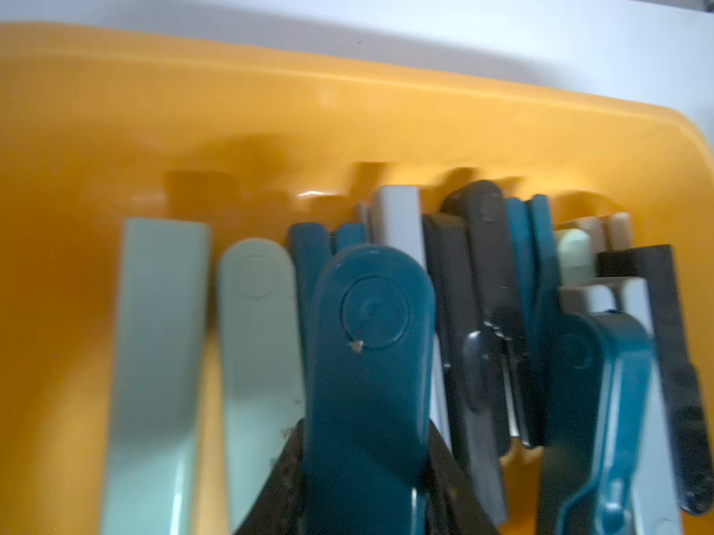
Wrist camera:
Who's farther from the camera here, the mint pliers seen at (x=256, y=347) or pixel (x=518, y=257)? pixel (x=518, y=257)
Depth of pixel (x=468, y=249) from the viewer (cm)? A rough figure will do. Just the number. 16
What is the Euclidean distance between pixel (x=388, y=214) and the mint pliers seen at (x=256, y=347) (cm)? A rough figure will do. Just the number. 8
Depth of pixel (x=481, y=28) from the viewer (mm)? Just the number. 215
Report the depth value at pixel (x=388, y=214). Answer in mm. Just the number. 137
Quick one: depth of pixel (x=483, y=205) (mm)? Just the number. 163
